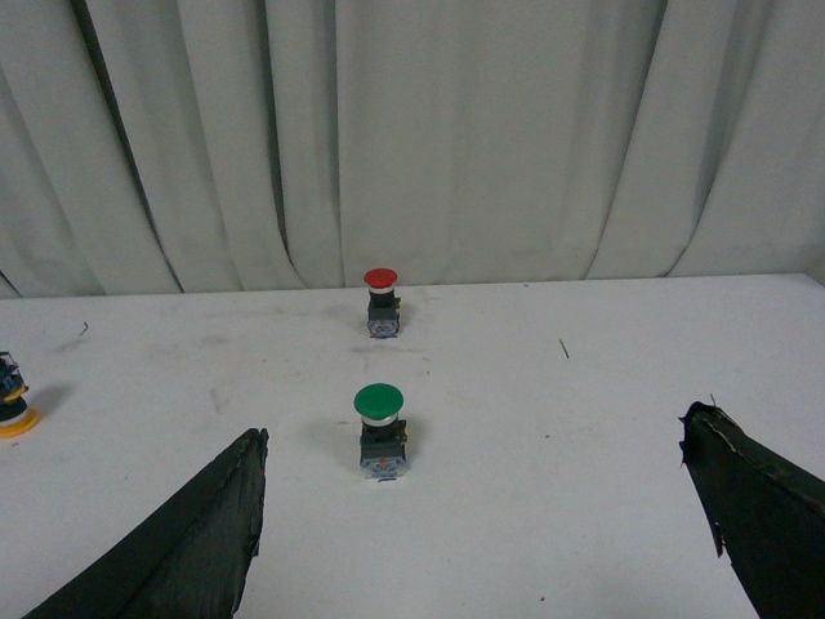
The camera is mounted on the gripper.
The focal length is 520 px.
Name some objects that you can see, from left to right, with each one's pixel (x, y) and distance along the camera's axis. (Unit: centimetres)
green push button: [378, 404]; 39.2 cm
red push button: [378, 277]; 58.1 cm

